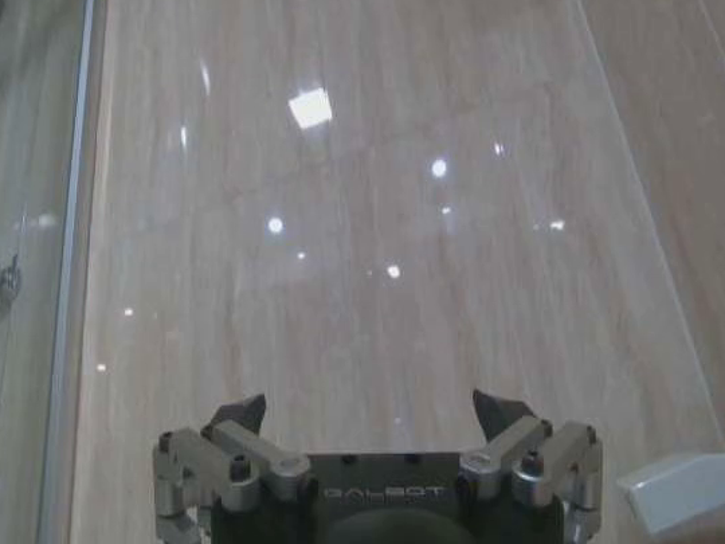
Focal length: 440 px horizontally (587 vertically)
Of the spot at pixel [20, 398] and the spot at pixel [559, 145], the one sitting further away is the spot at pixel [20, 398].
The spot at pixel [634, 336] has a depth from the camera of 632 millimeters.
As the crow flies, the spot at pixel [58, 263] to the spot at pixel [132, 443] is 356 millimeters.
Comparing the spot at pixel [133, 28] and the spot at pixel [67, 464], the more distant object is the spot at pixel [133, 28].
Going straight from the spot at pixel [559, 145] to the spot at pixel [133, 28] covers 993 millimeters.
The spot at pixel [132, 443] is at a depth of 840 millimeters.
